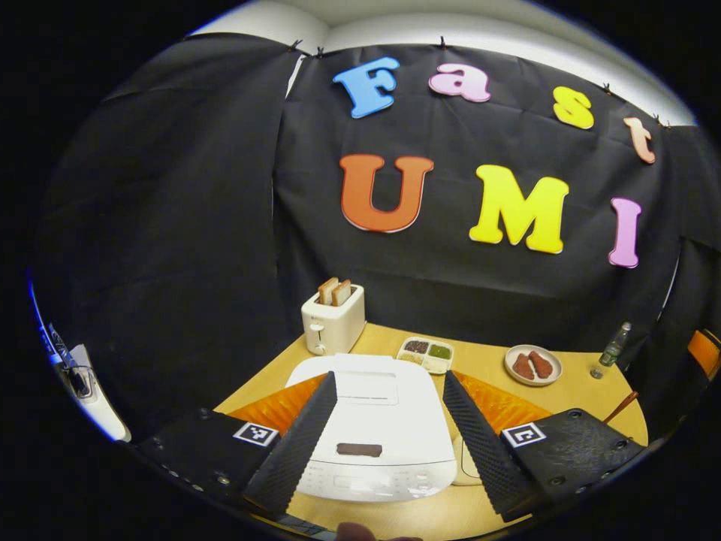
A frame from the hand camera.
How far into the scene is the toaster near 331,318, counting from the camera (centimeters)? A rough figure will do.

56

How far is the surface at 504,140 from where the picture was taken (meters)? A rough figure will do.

0.56

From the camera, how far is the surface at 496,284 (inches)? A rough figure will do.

27

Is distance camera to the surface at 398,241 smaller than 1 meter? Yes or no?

Yes.

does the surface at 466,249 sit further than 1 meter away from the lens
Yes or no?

No.

